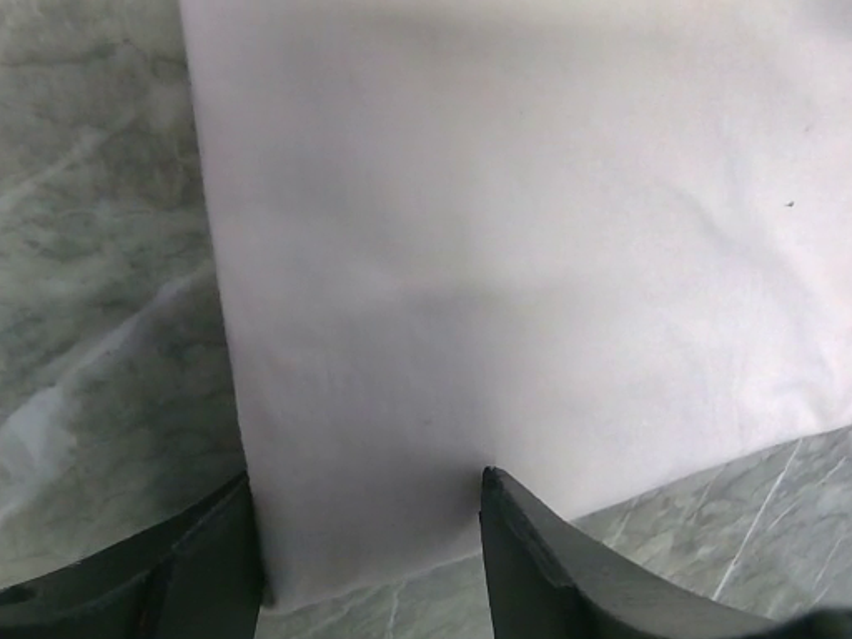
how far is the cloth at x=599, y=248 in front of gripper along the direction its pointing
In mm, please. 50 mm
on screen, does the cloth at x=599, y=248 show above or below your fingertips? above
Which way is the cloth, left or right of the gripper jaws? right
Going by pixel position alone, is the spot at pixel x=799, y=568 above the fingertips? no
